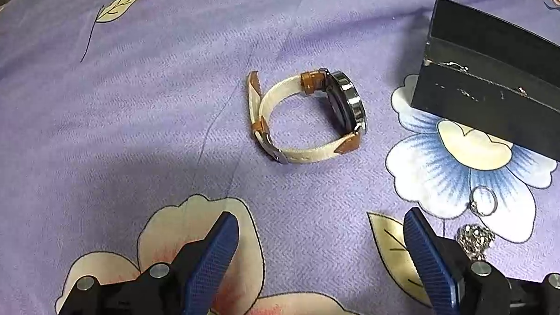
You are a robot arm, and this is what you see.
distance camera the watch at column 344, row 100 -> 15.6 centimeters.
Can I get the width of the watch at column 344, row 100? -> 6.9 centimeters.
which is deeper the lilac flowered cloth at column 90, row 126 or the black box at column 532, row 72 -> The black box.
